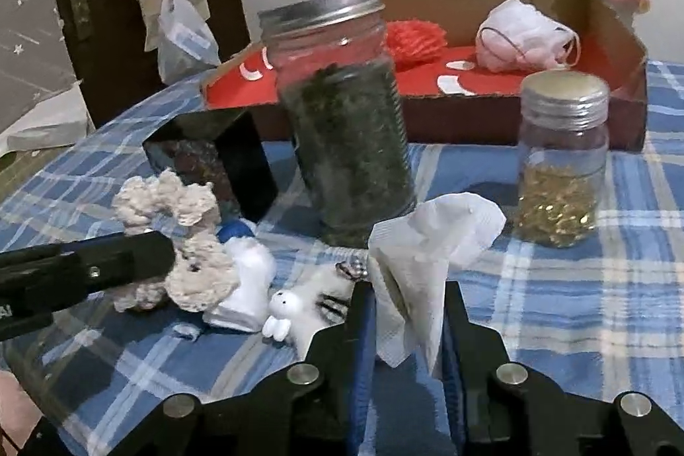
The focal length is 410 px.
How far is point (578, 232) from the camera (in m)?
0.190
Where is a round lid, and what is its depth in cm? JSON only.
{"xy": [320, 9], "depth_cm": 14.7}
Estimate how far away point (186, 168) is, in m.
0.225
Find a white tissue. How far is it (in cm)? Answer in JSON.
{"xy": [415, 250], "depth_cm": 11.4}
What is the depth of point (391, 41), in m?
0.419
